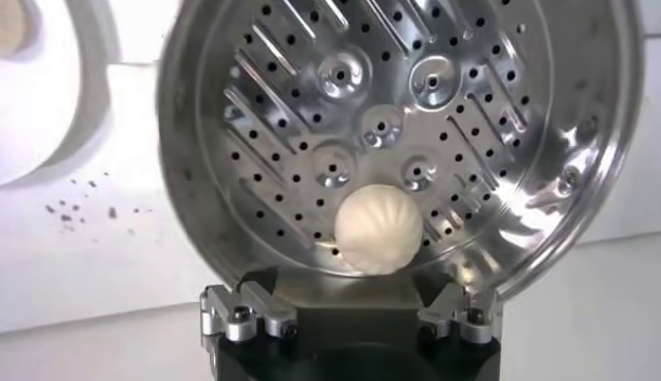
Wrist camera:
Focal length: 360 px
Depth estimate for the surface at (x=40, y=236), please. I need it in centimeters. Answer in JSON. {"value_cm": 44.1}
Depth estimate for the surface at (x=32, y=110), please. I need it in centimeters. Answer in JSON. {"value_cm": 37.4}
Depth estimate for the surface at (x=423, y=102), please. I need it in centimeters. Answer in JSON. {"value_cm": 28.2}
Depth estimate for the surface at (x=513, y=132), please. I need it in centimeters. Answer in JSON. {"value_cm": 29.8}
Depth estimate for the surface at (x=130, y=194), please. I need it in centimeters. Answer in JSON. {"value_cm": 43.4}
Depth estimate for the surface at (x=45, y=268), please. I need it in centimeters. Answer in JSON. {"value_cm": 45.9}
